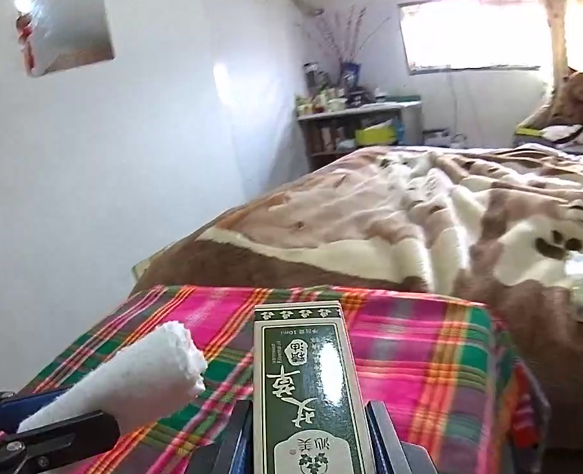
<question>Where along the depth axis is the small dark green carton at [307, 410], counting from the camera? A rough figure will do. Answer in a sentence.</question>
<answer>Relative to the camera, the small dark green carton at [307, 410] sits at a depth of 10 cm.</answer>
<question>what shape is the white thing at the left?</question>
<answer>roughly cylindrical, with a ragged end</answer>
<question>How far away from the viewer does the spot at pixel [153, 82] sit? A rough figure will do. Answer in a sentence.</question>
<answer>The range from the camera to the spot at pixel [153, 82] is 160 cm.</answer>
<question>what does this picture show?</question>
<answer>a gripper holds a dark green box with chinese writing over a plaid-covered surface, with a white rolled item held at the left and a bed with a brown and cream blanket behind.</answer>
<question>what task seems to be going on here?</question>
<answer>picking up or moving small items</answer>
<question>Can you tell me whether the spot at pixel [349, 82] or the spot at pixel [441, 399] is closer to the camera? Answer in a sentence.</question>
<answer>Checking the spot at pixel [349, 82] against the spot at pixel [441, 399], the one with less depth is the spot at pixel [441, 399].</answer>
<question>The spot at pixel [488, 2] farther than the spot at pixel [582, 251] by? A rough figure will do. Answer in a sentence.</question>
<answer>The distance from the camera to the spot at pixel [488, 2] exceeds that to the spot at pixel [582, 251] by 140 cm.</answer>
